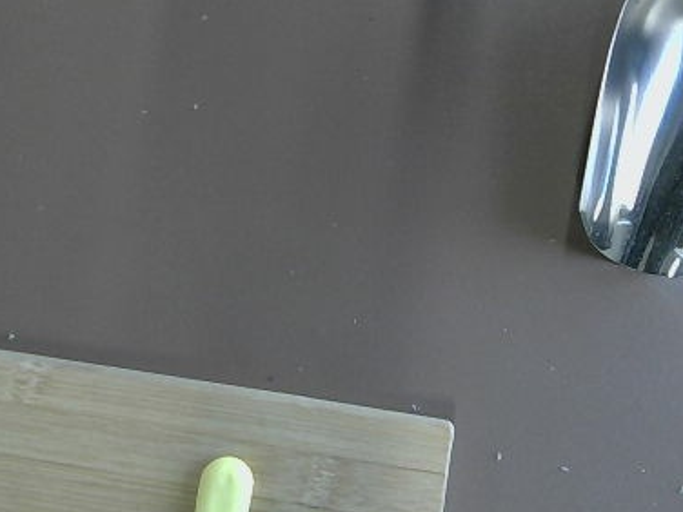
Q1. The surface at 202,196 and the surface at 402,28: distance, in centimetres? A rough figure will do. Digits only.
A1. 12

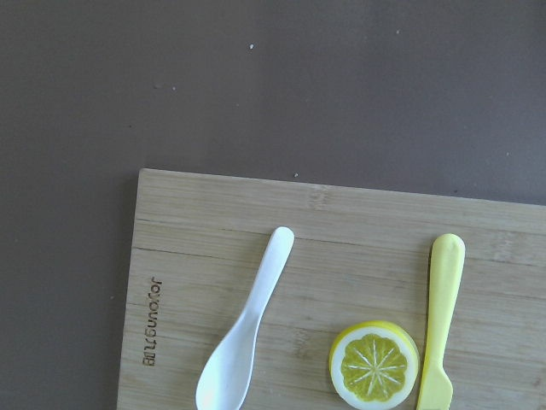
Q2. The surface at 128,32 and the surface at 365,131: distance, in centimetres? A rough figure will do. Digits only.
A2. 21

